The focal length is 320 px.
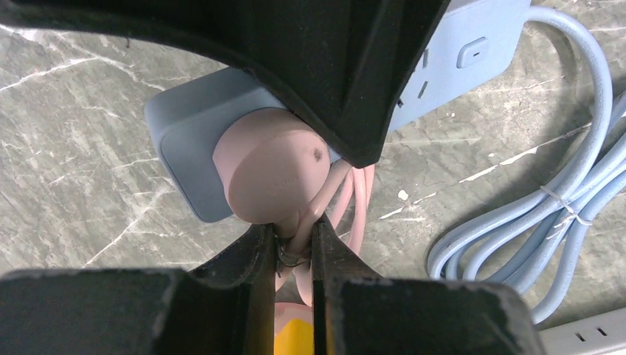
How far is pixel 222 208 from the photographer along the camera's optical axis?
0.378ft

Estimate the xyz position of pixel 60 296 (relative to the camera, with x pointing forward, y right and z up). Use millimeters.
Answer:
(33, -26, -12)

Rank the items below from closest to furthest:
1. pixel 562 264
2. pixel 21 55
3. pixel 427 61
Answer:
1. pixel 427 61
2. pixel 562 264
3. pixel 21 55

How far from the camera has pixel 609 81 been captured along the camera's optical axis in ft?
0.571

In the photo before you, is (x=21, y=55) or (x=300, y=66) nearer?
(x=300, y=66)

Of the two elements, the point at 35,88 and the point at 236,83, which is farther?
the point at 35,88

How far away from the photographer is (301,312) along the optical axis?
23.0cm

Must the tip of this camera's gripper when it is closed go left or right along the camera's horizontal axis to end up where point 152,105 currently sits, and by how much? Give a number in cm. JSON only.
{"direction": "left", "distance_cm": 4.3}

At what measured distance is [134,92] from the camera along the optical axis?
0.224 meters

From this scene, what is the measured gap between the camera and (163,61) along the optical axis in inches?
8.50

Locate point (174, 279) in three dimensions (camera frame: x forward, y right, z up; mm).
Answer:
(39, -17, -12)

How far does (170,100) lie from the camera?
0.320 ft

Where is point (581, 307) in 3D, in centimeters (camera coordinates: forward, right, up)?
(22.2, 19.0, -9.0)

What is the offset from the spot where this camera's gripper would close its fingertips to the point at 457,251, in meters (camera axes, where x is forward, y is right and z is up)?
(0.072, 0.107, -0.033)

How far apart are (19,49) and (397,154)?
278 millimetres

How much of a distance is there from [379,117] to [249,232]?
64 mm

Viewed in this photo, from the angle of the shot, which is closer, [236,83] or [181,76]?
[236,83]

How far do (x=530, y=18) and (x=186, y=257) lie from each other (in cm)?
27.8

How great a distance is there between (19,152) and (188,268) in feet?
0.527

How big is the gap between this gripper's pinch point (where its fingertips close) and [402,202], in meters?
0.098

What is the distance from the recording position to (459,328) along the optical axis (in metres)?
0.031

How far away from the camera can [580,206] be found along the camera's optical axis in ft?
0.604

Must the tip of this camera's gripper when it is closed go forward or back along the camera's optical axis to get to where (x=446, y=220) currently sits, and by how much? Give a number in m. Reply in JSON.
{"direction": "forward", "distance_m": 0.070}

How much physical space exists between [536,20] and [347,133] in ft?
0.471

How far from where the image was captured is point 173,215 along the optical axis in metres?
0.245

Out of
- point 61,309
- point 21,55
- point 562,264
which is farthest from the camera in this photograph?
point 21,55

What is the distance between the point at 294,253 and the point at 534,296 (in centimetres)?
20.0
